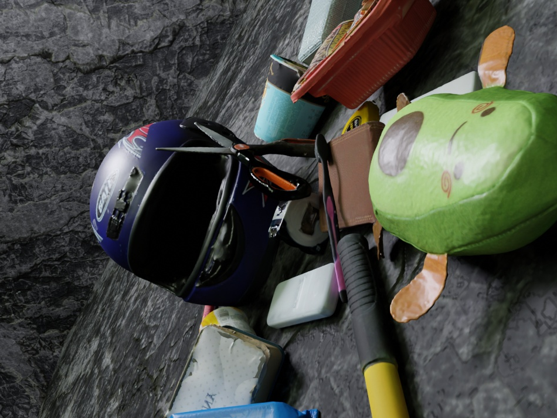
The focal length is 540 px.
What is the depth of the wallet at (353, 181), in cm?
56.5
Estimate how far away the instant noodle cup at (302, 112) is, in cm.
81.1
